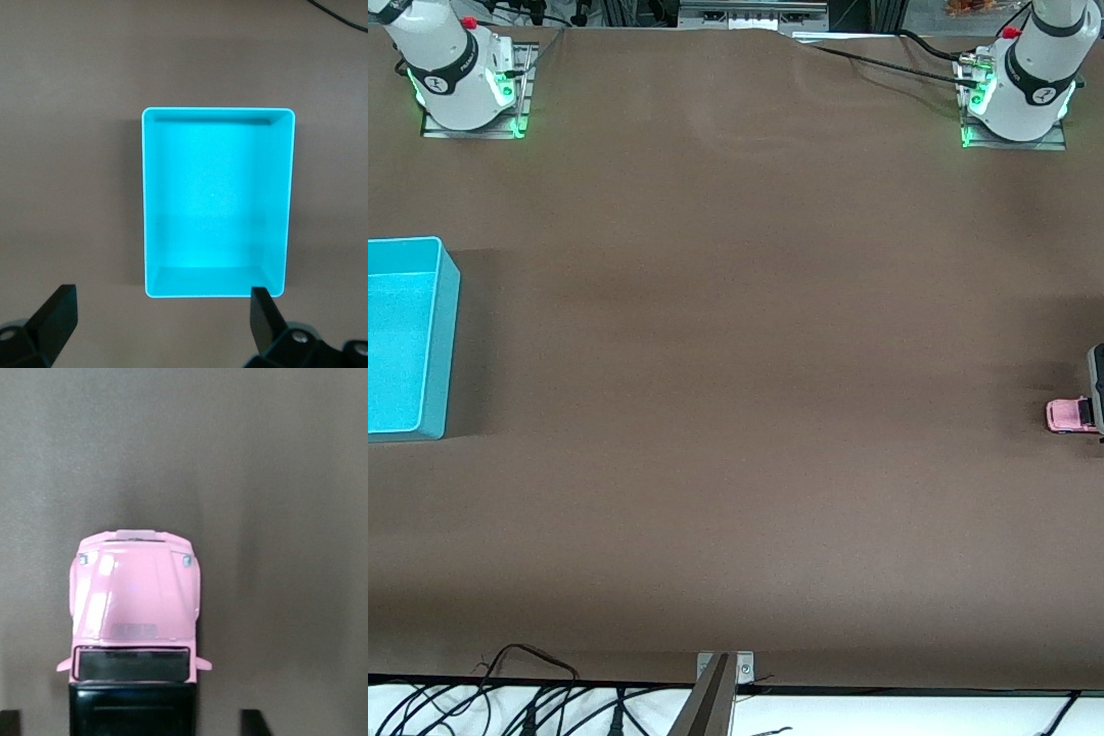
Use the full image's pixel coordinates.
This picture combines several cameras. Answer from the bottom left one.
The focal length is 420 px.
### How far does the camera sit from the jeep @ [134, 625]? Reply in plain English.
Relative to the camera, the jeep @ [134, 625] sits at a depth of 5.9 inches.

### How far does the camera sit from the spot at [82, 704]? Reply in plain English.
Relative to the camera, the spot at [82, 704] sits at a depth of 5.4 inches.

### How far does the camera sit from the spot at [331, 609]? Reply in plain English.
Relative to the camera, the spot at [331, 609] sits at a depth of 7.6 inches.

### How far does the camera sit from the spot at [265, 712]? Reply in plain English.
Relative to the camera, the spot at [265, 712] sits at a depth of 7.5 inches.

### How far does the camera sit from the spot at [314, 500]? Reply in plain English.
Relative to the camera, the spot at [314, 500] sits at a depth of 7.4 inches.

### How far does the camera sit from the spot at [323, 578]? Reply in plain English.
Relative to the camera, the spot at [323, 578] sits at a depth of 7.5 inches.

